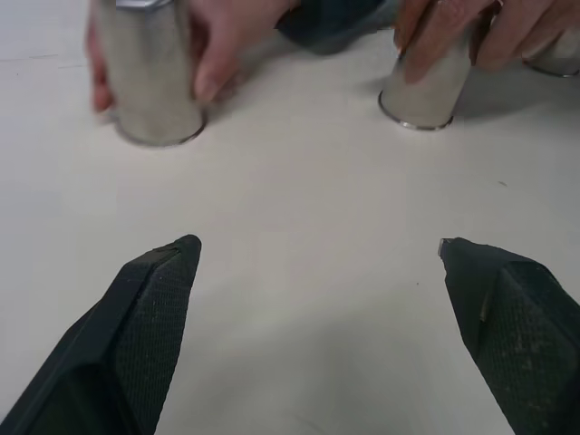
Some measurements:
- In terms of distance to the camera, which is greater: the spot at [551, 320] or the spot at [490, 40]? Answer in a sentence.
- Of the two, the spot at [551, 320] and the spot at [490, 40], the farther is the spot at [490, 40].
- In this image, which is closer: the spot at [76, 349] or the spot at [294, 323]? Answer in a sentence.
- Looking at the spot at [76, 349] and the spot at [294, 323], the camera sits closer to the spot at [76, 349].
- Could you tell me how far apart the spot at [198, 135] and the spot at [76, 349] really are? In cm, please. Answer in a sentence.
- Taking depth into account, the spot at [198, 135] and the spot at [76, 349] are 18.6 cm apart.
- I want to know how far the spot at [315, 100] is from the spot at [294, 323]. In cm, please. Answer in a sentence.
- Measured in 3D, the distance from the spot at [315, 100] to the spot at [294, 323] is 17.1 cm.
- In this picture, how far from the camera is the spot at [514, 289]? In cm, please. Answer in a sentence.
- The camera's distance to the spot at [514, 289] comes out to 6.8 cm.
